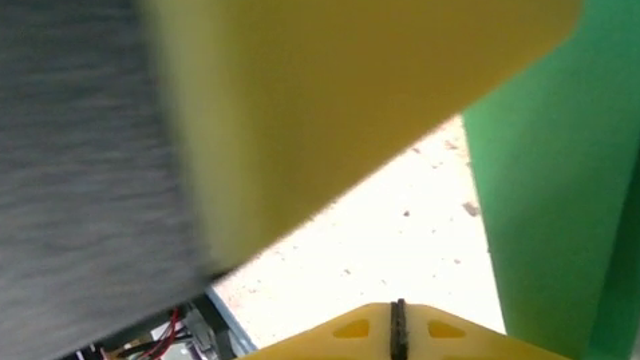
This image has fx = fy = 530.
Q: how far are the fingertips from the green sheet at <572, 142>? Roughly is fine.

It measures 0.05 m.

